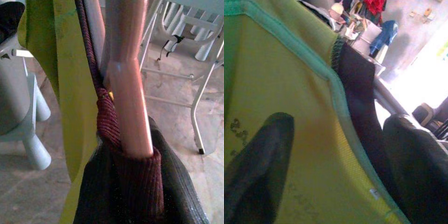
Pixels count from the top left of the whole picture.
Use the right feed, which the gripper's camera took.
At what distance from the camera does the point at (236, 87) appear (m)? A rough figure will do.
Close to 0.14 m.

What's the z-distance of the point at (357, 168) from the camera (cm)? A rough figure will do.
11 cm from the camera.

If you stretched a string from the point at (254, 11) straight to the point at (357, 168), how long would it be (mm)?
Just about 112 mm.

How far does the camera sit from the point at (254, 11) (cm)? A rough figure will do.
It's about 11 cm away.

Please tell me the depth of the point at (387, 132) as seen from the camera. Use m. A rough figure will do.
0.10 m.

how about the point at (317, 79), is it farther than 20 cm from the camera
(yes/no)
no

